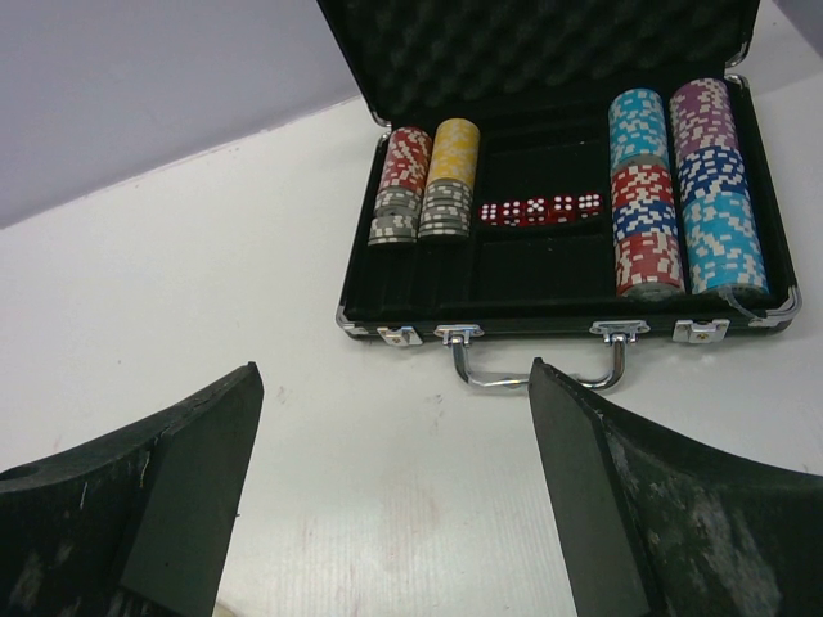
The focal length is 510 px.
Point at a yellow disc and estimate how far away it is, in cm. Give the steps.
Location: (458, 135)
Endpoints: (432, 150), (477, 157)
Size in pixels = √((477 − 432)² + (157 − 150)²) = 46 px
Physical size ≈ 3.8 cm
Depth = focal length × physical size ÷ size in pixels = 510 × 3.8 ÷ 46 = 42.1 cm
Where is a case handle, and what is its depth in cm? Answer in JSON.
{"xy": [619, 333], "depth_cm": 31.2}
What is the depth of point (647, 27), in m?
0.370
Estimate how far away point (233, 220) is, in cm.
54.2
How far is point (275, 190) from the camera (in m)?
0.543
